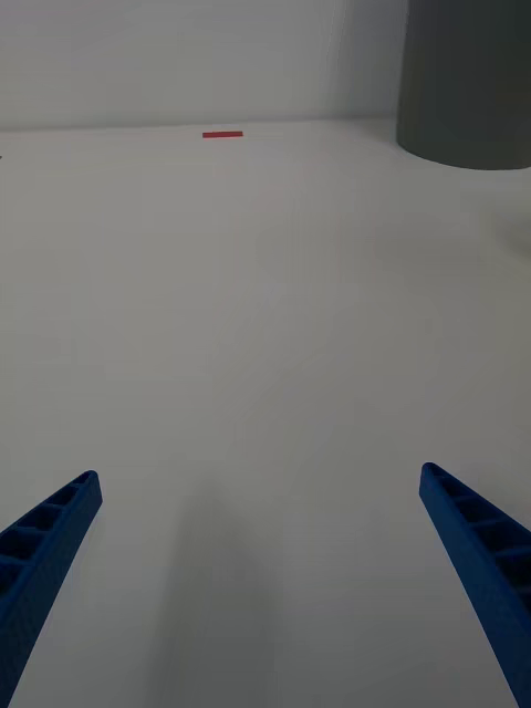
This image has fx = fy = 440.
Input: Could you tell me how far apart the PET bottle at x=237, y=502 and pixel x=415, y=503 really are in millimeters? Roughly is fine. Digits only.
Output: no PET bottle in this image
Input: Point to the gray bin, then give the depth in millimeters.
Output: x=470, y=83, 374 mm
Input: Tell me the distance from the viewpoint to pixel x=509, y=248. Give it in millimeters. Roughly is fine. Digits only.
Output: 314
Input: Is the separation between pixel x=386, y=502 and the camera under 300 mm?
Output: yes
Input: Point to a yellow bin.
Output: yellow bin not visible
